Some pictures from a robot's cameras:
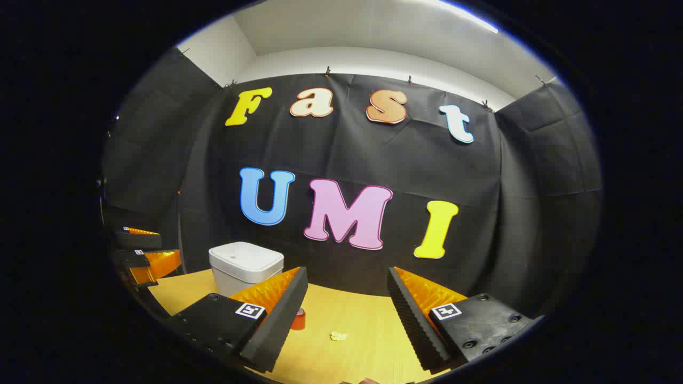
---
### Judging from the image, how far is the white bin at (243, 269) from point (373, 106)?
The real-world distance between the white bin at (243, 269) and point (373, 106) is approximately 36.7 inches.

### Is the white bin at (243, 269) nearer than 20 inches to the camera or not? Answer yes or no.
yes

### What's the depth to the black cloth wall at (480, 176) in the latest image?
Seen from the camera, the black cloth wall at (480, 176) in the latest image lies at a depth of 25.5 inches.

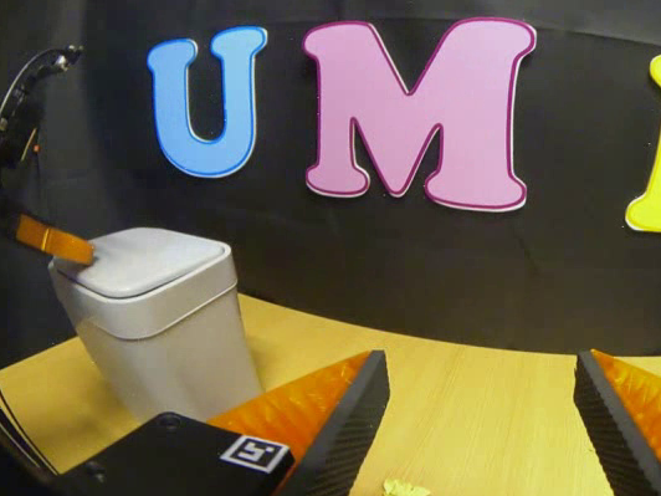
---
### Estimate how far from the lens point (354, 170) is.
Seen from the camera, point (354, 170) lies at a depth of 23.2 inches.

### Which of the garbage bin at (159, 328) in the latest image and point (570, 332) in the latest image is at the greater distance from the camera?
Of the garbage bin at (159, 328) in the latest image and point (570, 332) in the latest image, the one farther from the camera is point (570, 332) in the latest image.

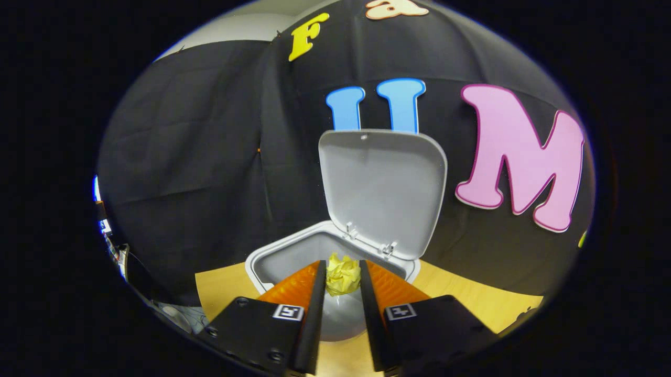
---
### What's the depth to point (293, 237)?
Point (293, 237) sits 10.5 inches from the camera.

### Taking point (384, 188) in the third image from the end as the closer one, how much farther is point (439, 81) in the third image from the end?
The difference in camera distance, point (439, 81) in the third image from the end minus point (384, 188) in the third image from the end, is 4.1 inches.

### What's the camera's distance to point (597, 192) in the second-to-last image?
The camera is separated from point (597, 192) in the second-to-last image by 17.1 inches.

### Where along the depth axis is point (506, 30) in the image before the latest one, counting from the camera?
Relative to the camera, point (506, 30) in the image before the latest one sits at a depth of 15.8 inches.

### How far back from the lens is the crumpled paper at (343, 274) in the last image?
From the lens, the crumpled paper at (343, 274) in the last image is about 4.8 inches away.

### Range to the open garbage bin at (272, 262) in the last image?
The depth at the open garbage bin at (272, 262) in the last image is 9.6 inches.

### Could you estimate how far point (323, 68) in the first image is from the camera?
The depth of point (323, 68) in the first image is 33.1 inches.

